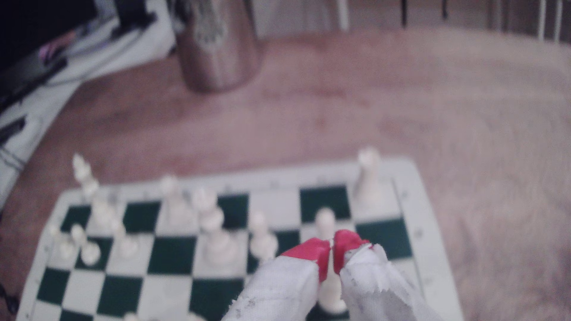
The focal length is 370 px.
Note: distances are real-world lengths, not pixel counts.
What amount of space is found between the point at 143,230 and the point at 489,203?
0.814 feet

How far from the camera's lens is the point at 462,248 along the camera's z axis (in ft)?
0.676

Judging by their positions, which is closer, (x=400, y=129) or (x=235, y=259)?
(x=235, y=259)

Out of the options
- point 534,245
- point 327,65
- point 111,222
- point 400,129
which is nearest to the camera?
point 534,245

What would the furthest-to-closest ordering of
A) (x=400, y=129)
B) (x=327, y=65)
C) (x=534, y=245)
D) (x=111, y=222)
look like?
(x=327, y=65) > (x=400, y=129) > (x=111, y=222) > (x=534, y=245)

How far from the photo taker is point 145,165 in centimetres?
29.3

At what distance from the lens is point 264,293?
0.274ft

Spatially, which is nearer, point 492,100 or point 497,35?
point 492,100

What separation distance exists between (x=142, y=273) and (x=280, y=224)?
101 millimetres

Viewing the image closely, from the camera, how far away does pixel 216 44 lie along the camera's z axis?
13.32 inches

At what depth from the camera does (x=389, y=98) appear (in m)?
0.328

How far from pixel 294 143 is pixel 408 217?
0.111 metres

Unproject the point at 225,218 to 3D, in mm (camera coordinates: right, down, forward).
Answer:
(-51, 34, 244)

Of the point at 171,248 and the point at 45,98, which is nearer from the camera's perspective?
the point at 171,248

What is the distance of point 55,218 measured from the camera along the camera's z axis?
0.255 metres

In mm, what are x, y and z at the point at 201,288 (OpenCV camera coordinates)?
(-60, 74, 206)

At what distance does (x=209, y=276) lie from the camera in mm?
212

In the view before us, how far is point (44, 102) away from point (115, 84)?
16.8cm

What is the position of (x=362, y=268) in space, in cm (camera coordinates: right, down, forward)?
(1.6, 2.6, 8.9)

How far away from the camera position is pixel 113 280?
8.32 inches

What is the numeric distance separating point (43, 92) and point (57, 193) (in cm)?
33.1

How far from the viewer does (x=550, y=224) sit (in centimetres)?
20.4

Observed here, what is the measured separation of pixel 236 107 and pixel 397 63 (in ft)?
0.590
